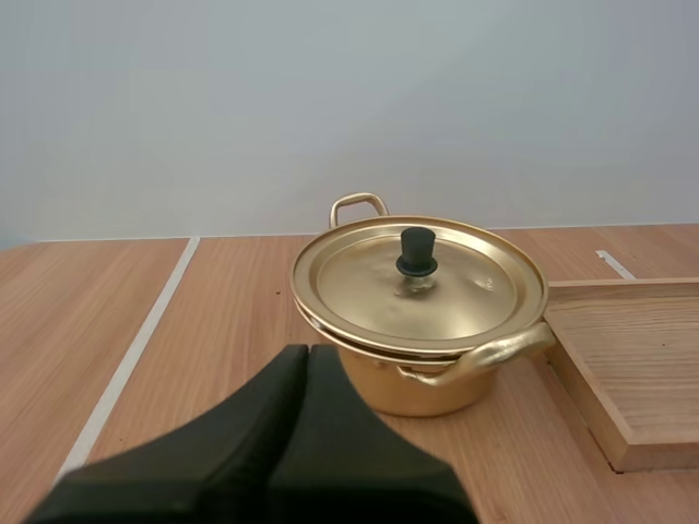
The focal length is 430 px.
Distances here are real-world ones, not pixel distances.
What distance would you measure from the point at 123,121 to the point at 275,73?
16.1 centimetres

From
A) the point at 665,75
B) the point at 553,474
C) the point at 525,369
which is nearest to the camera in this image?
the point at 553,474

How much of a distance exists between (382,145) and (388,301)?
0.239m

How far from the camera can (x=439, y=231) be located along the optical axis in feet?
1.134

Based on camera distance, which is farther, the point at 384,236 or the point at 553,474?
the point at 384,236

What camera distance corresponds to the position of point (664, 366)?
30.0 centimetres

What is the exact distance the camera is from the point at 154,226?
0.483 meters

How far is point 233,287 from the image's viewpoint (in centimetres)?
40.4

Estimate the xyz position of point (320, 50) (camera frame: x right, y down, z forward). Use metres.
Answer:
(-0.034, -0.196, 0.397)

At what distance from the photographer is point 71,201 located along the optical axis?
462mm

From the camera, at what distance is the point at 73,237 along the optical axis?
0.486 metres

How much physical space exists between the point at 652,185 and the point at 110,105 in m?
0.594

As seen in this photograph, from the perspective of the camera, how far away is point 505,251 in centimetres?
31.4

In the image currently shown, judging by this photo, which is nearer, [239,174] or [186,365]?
[186,365]

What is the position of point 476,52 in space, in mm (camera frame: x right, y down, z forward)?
(115, -199, 405)

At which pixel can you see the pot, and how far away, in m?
(421, 317), 0.247 m

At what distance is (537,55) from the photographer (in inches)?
16.10

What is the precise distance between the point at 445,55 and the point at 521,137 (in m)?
0.121
